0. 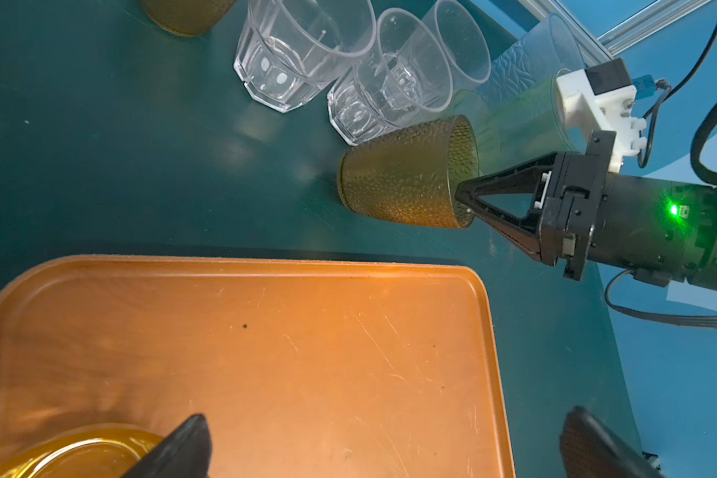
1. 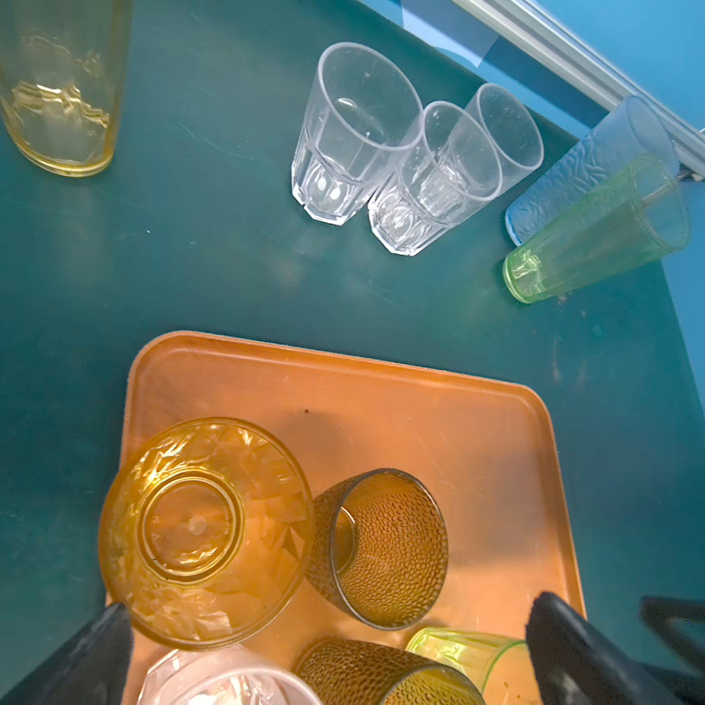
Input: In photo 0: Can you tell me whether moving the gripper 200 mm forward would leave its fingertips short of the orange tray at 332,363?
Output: No
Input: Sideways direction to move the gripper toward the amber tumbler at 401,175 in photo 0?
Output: right
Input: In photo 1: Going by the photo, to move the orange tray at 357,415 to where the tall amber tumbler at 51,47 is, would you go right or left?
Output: left
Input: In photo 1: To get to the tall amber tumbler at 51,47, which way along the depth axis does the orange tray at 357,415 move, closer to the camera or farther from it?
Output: closer
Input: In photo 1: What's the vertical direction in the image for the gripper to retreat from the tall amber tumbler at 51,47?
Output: down
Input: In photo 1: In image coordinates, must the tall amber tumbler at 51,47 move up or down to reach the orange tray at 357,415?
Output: down
